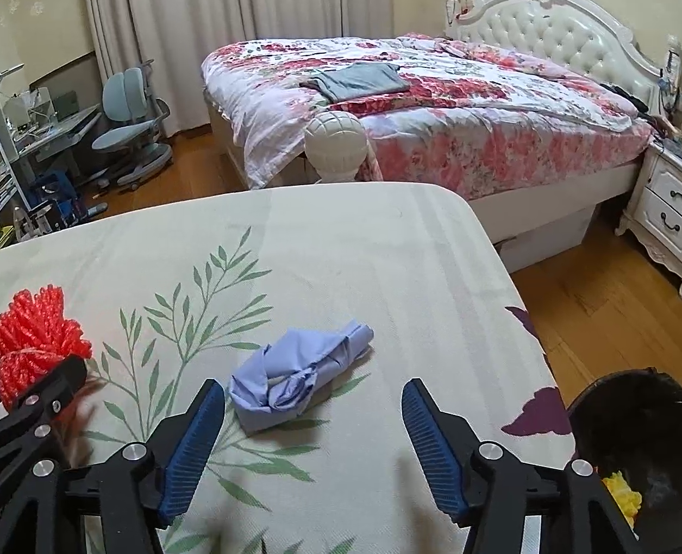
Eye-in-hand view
Q: the camera and the point at 74,111 less than 0.74 m apart? (Y/N)
A: N
Q: How far back from the lens is the point at 83,88, in metres? Round it.
A: 1.7
Q: Check whether the point at 222,146 lies at a greater depth than the crumpled pale blue cloth located at 296,375. (Y/N)
A: Y
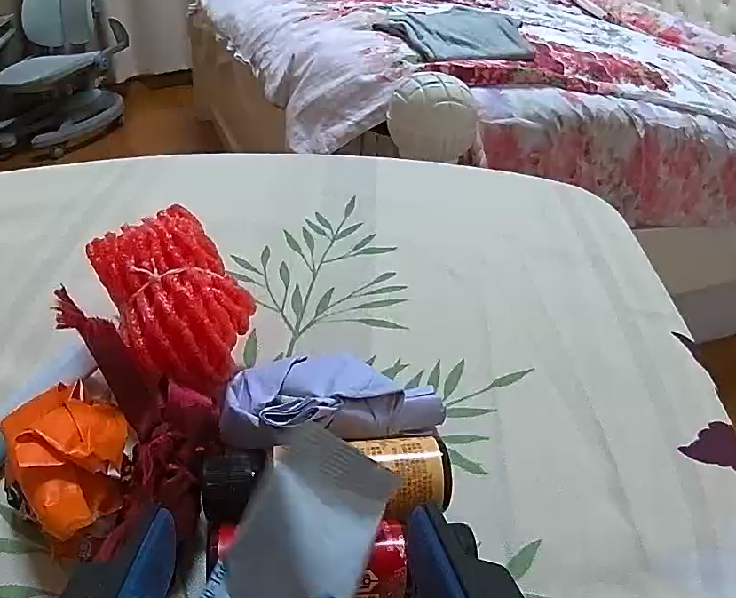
Q: the camera and the point at 661,337 less than 0.5 m apart? (Y/N)
A: Y
Q: How far back from the lens is the point at 678,11, in metres? Round it.
A: 1.9
Q: Check whether the point at 652,513 lies at a greater depth than the point at 270,282. (Y/N)
A: N
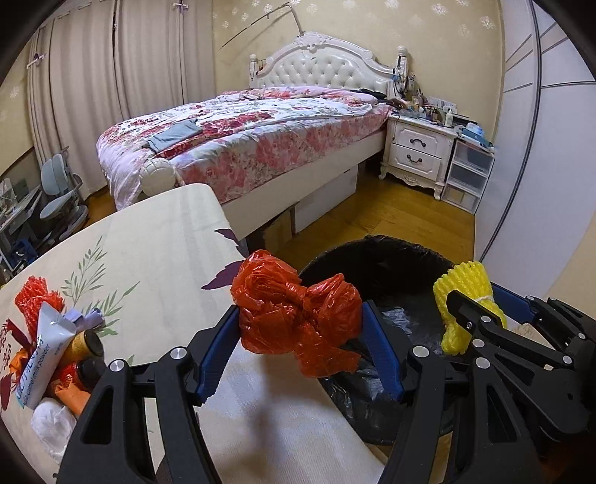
Q: the camera and the crumpled red plastic bag located at 294,317 less than 0.2 m apart? (Y/N)
A: Y
Q: How far back from the lens is the point at 145,245, in metres? Round it.
A: 0.2
Q: Check whether the point at 190,122 lies at a greater depth than the point at 323,59. (Y/N)
A: N
